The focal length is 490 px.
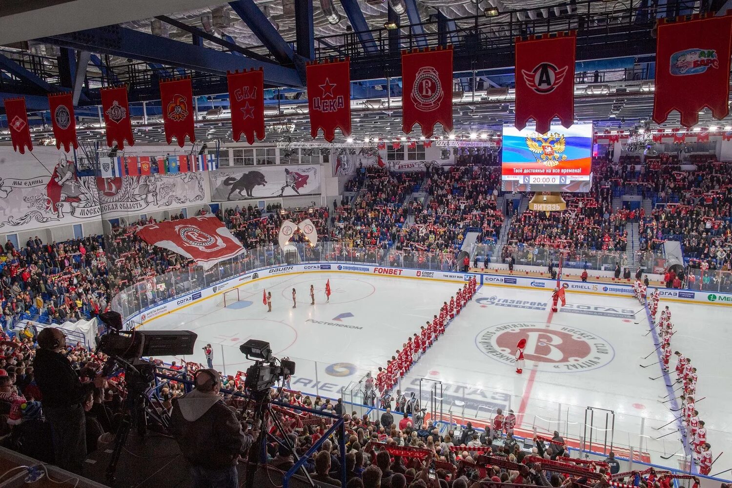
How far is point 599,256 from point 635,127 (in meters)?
6.81

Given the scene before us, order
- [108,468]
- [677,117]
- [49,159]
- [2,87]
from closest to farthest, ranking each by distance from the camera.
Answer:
[108,468] → [2,87] → [677,117] → [49,159]

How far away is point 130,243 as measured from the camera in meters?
26.6

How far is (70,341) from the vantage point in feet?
50.5

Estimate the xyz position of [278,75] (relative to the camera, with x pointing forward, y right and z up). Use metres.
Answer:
(8.34, -1.49, 2.88)

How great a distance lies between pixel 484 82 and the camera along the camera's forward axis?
15328mm

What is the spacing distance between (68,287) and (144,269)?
3.92 meters

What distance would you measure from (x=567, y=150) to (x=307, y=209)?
2190cm

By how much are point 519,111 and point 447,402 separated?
8968mm

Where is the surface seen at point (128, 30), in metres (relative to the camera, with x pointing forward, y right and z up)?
(6.33, -3.08, 2.77)

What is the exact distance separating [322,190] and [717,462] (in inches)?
1310

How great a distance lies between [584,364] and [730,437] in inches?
225

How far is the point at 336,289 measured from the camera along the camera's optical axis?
26922 mm

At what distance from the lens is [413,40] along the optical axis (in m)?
10.7

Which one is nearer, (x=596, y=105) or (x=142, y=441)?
(x=142, y=441)

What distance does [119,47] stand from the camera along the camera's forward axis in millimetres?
6320

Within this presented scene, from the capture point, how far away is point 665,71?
597cm

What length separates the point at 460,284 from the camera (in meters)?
27.7

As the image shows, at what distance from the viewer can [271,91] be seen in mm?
15617

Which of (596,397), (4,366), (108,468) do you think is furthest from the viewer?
(596,397)

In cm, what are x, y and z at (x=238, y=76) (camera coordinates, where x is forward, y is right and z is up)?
(796, -208, 272)

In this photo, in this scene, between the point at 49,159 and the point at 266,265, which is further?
the point at 266,265

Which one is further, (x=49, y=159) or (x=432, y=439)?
(x=49, y=159)
